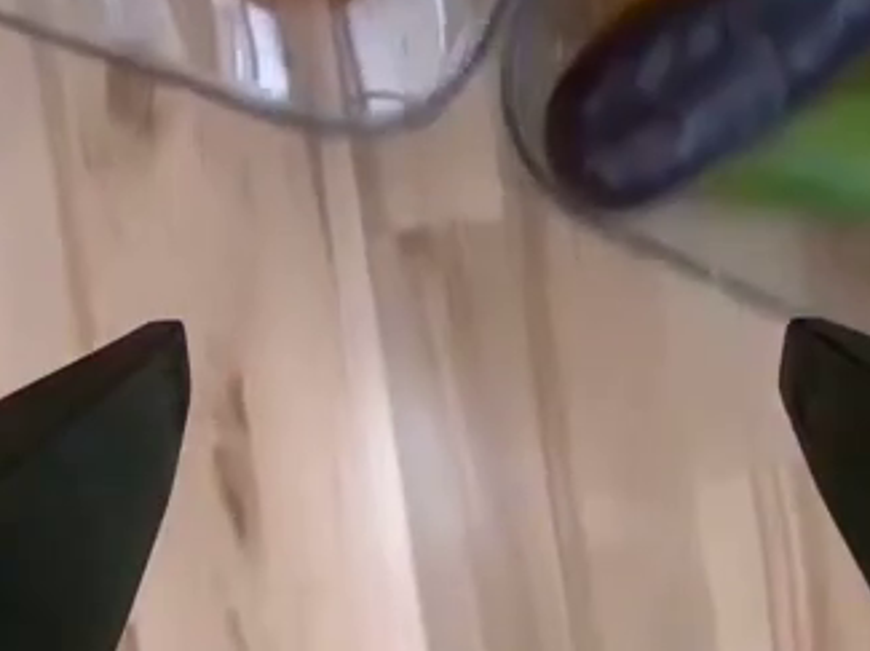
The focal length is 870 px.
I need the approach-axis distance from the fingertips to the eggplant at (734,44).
Approx. 0.094 metres
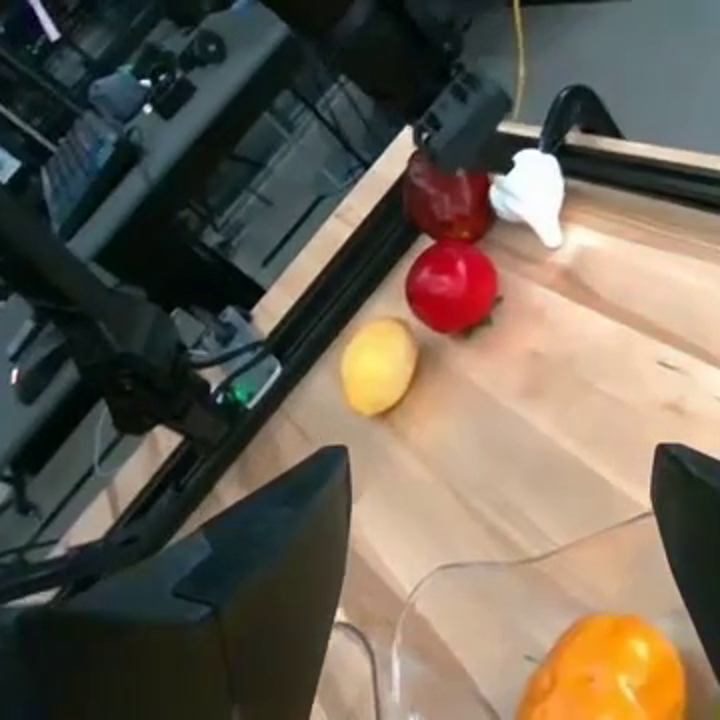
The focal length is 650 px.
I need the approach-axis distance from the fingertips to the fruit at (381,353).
Approx. 0.368 metres
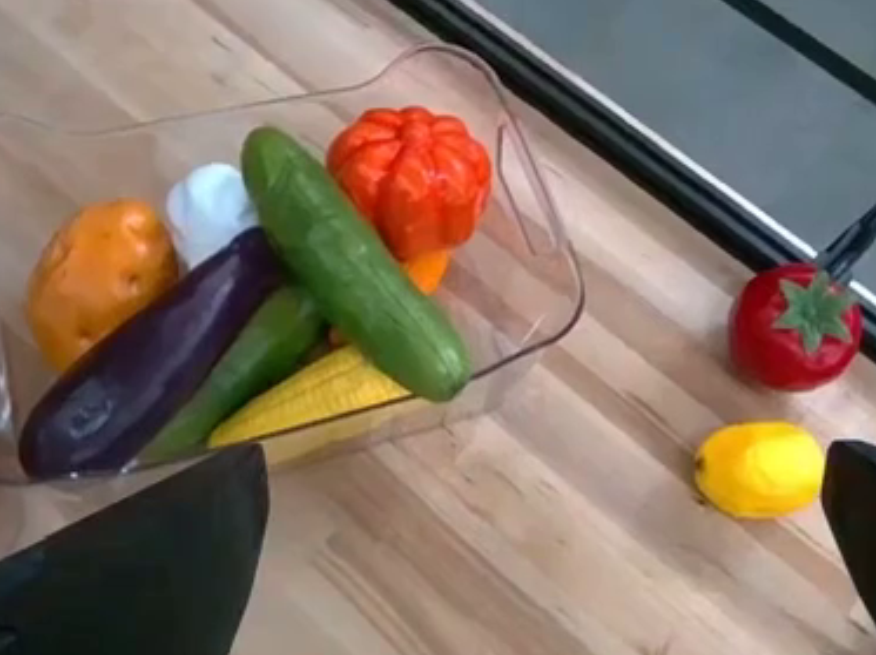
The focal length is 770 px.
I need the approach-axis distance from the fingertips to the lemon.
Approx. 0.241 metres
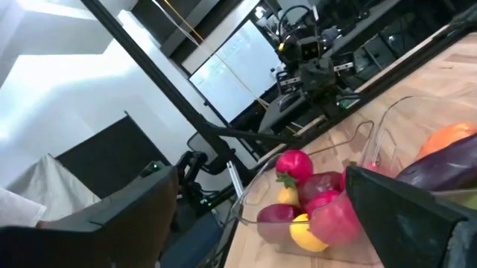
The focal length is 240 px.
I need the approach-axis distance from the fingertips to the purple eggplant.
Approx. 0.104 metres
